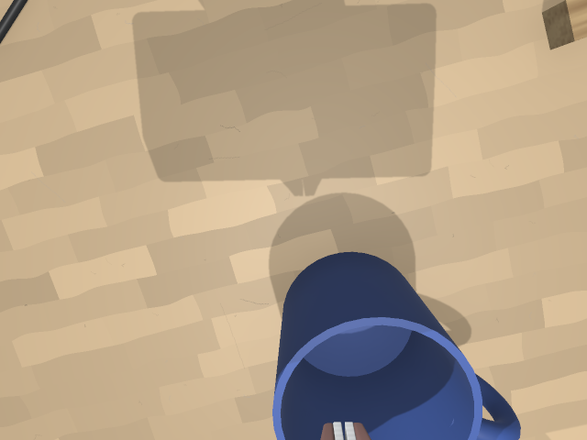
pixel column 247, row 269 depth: 22.9 centimeters
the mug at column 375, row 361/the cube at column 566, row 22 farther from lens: the mug
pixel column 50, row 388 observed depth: 24.5 centimeters
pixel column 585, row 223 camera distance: 22.0 centimeters
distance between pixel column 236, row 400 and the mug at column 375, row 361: 8.7 centimeters
